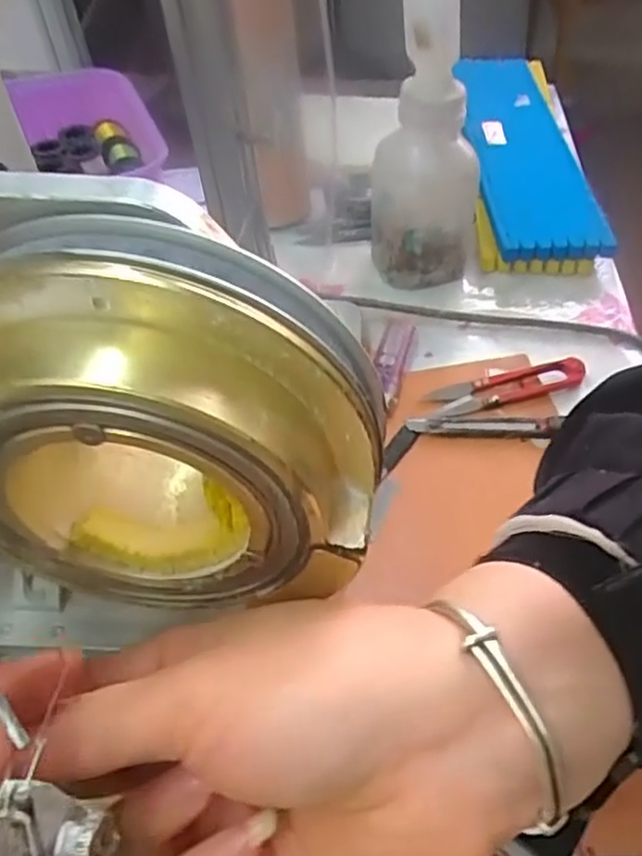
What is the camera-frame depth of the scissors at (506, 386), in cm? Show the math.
Opposite edges: (428, 413), (585, 374)
Physical span across the line of sight ≈ 9.6 cm
Span in the image = √((585 - 428)² + (413 - 374)²) = 162 px
Focal length ≈ 700 px
Distance = focal length × physical span / span in the image = 700 × 9.6 / 162 = 41.5 cm
